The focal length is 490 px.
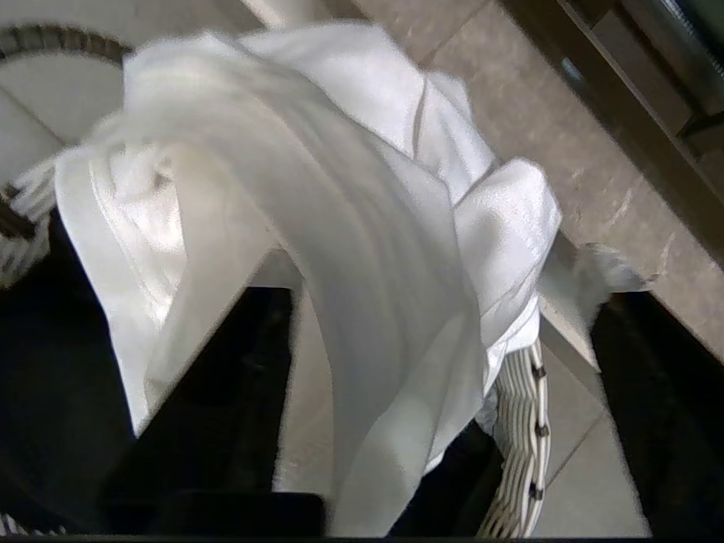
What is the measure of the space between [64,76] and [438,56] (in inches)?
16.53

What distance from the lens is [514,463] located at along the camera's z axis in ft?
1.099

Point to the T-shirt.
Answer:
(368, 250)

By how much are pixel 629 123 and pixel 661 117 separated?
0.027 metres

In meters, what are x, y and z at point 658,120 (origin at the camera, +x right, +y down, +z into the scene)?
(0.222, -0.114, 0.354)

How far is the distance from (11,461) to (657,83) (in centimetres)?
46.8

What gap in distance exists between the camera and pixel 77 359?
246 mm

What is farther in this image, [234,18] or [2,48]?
[234,18]

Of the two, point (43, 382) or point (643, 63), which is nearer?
point (43, 382)

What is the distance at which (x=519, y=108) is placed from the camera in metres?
0.396

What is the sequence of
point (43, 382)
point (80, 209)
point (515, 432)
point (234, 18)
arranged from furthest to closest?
1. point (234, 18)
2. point (515, 432)
3. point (43, 382)
4. point (80, 209)

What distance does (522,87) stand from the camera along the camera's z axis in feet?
1.298

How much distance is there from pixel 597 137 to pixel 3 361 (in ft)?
1.409

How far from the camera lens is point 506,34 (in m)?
0.391

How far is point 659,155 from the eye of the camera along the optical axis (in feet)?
1.243

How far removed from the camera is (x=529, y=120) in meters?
0.398

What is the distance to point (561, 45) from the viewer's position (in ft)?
1.215

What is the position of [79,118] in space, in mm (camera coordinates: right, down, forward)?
(-306, -167, 561)
